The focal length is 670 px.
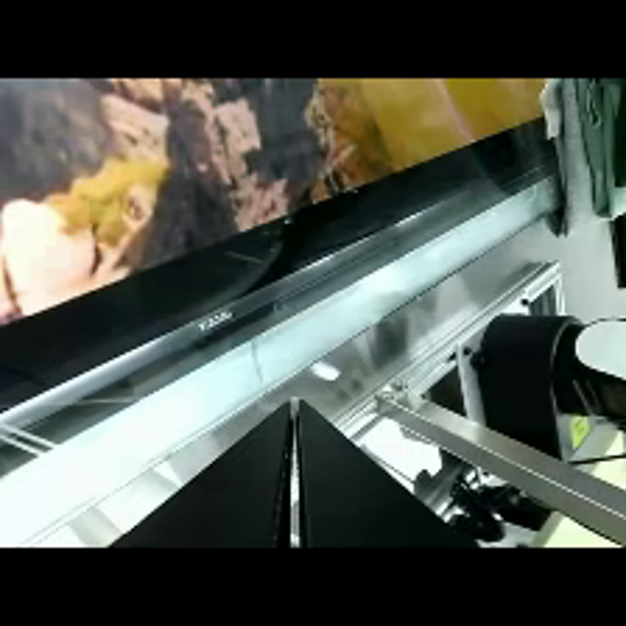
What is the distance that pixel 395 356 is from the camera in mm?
578

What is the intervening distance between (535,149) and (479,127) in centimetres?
12.8

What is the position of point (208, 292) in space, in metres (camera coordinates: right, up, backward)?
(-0.055, 0.021, -0.444)

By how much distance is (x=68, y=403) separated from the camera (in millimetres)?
374

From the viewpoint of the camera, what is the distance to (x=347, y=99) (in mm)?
524

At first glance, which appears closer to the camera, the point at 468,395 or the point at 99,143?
the point at 99,143

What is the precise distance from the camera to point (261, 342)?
0.46 meters

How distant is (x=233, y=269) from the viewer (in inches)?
18.01

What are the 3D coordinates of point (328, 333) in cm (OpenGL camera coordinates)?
(2.8, -0.8, -51.1)

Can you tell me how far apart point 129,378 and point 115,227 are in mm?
90

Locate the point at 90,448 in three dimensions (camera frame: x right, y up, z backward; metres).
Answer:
(-0.111, -0.069, -0.369)

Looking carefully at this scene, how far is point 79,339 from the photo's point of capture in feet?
1.25

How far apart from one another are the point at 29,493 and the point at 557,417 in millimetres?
454

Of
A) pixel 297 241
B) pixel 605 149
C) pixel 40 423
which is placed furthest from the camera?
pixel 605 149

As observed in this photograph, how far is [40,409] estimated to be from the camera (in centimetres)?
36.4

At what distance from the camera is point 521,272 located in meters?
0.75

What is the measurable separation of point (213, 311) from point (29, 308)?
127mm

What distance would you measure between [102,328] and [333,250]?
0.21 meters

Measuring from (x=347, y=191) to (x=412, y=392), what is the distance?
17.1 cm

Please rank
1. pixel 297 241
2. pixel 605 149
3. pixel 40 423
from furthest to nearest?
pixel 605 149 → pixel 297 241 → pixel 40 423

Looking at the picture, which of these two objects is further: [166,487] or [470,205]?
[470,205]

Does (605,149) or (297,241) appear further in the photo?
(605,149)

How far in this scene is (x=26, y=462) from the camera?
348 millimetres
